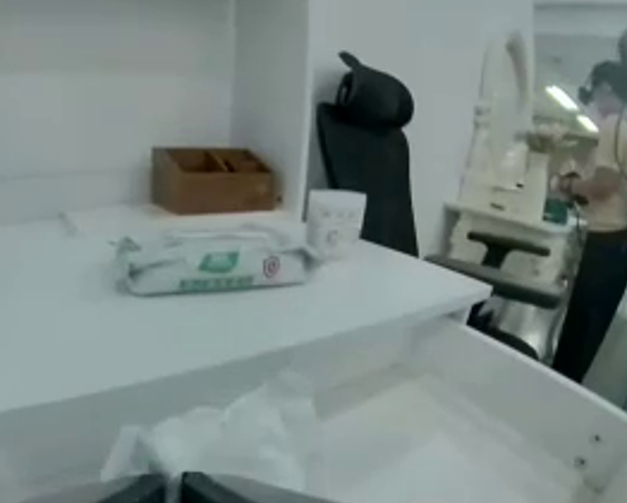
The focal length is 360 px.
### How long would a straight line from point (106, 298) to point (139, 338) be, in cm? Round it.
Estimated: 8 cm.

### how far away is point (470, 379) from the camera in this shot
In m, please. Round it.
Estimated at 0.44 m.

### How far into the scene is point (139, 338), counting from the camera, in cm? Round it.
Somewhere near 21 cm.

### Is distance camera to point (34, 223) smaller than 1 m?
Yes

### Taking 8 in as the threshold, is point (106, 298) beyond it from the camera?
Yes

